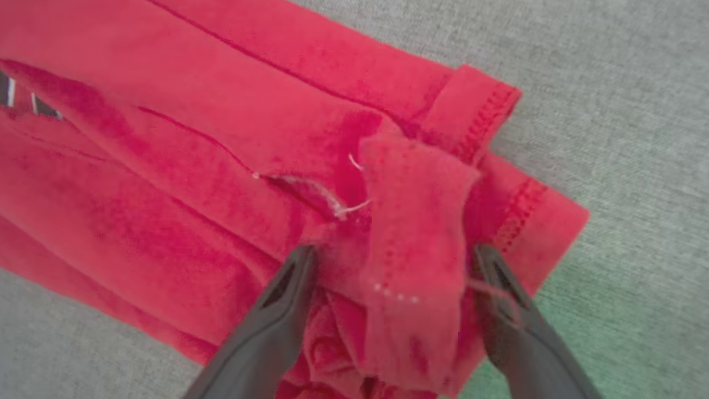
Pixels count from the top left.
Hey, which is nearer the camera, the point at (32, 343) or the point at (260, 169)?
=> the point at (260, 169)
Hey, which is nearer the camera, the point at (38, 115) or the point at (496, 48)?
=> the point at (496, 48)
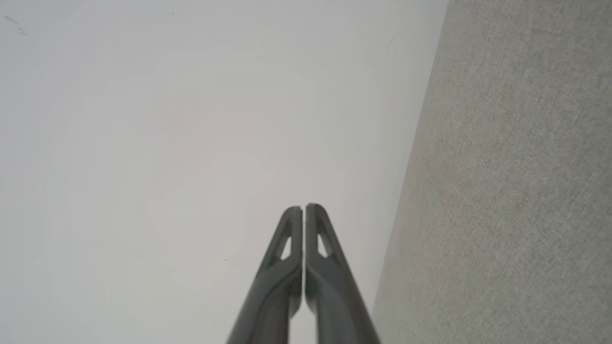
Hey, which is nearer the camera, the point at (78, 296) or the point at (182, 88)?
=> the point at (182, 88)
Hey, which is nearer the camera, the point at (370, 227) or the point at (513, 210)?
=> the point at (513, 210)
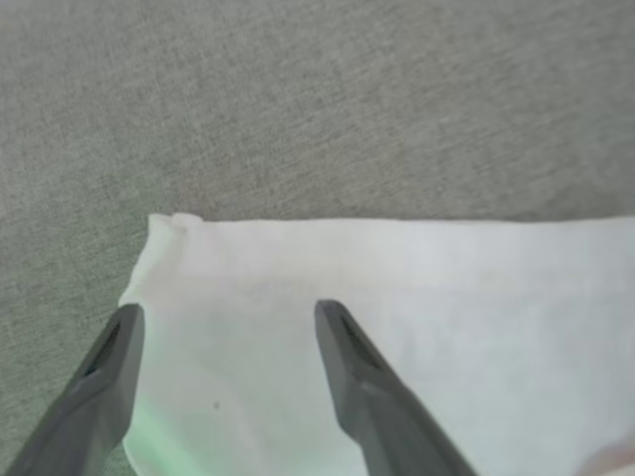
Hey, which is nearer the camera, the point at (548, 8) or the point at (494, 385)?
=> the point at (494, 385)
